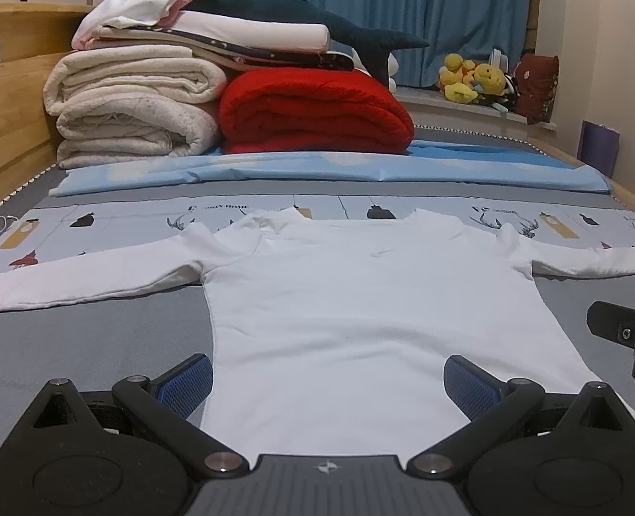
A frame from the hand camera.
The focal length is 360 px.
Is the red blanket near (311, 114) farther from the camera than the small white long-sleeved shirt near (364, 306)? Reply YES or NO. YES.
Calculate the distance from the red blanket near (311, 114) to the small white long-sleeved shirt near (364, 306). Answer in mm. Approximately 698mm.
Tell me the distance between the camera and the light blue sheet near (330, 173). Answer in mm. The camera is 870mm from the light blue sheet near (330, 173).
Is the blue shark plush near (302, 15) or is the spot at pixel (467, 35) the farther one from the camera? The spot at pixel (467, 35) is the farther one.
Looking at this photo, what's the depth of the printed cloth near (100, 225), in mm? Around 631mm.
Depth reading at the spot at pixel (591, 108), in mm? That's 1331mm.
